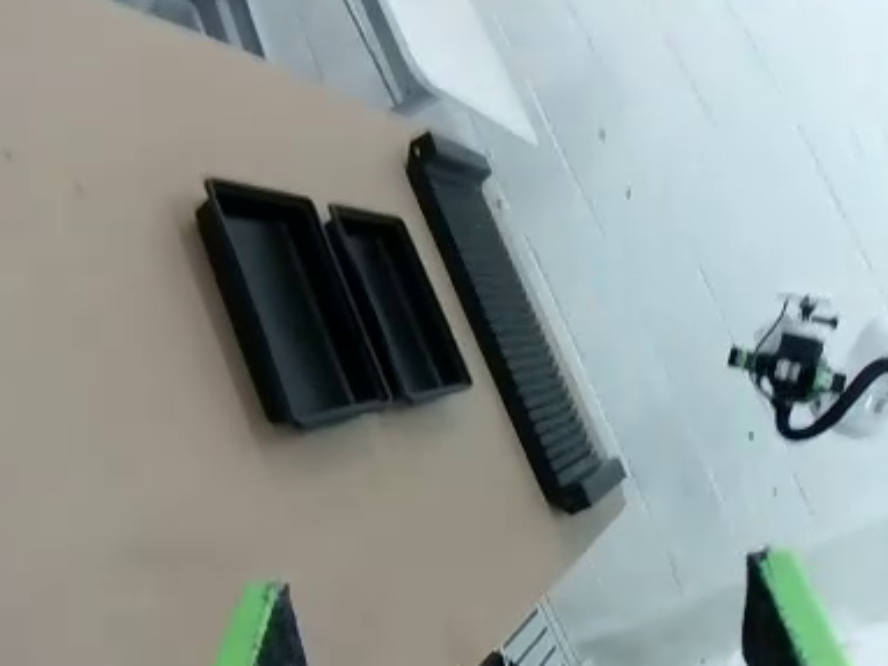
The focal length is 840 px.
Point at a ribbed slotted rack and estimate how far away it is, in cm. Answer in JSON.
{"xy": [515, 346], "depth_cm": 99.5}
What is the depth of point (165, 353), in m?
0.488
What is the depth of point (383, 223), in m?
0.796
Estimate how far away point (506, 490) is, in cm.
84.5
